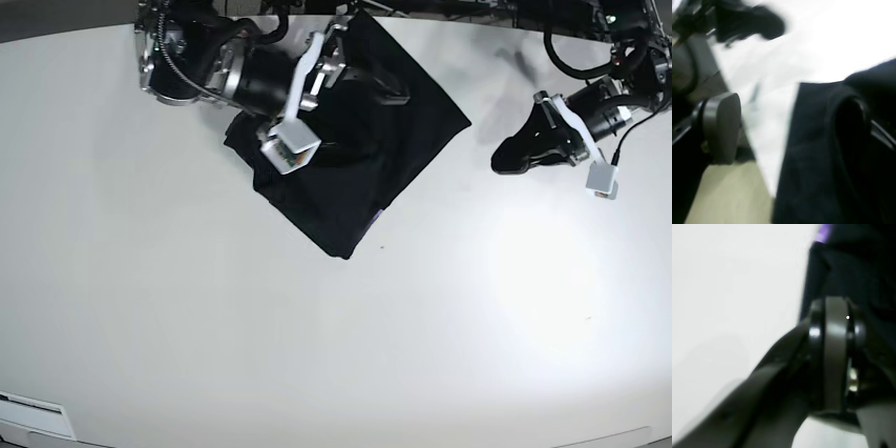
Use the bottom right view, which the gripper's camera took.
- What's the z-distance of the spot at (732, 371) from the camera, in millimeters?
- 193 millimeters
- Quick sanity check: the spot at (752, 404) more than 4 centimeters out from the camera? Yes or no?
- Yes
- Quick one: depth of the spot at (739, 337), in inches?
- 8.0 inches
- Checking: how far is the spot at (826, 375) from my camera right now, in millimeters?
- 98 millimeters
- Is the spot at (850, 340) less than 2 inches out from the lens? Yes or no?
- No
